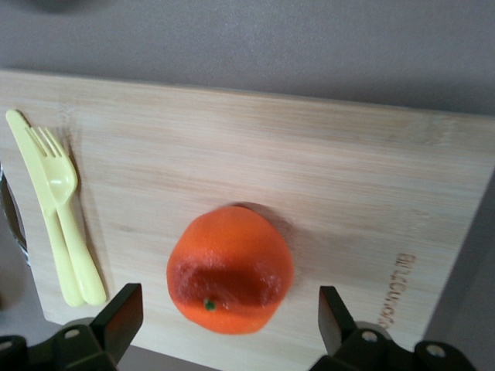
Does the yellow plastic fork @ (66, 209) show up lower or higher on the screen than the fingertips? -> In the photo, the yellow plastic fork @ (66, 209) appears higher than the fingertips.
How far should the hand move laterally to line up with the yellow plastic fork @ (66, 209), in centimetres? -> 12.8 centimetres to the left to line up with the yellow plastic fork @ (66, 209).
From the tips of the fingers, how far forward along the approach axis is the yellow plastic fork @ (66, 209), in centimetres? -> Around 6.2 centimetres forward.
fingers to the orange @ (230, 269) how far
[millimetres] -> Distance is 22 millimetres.
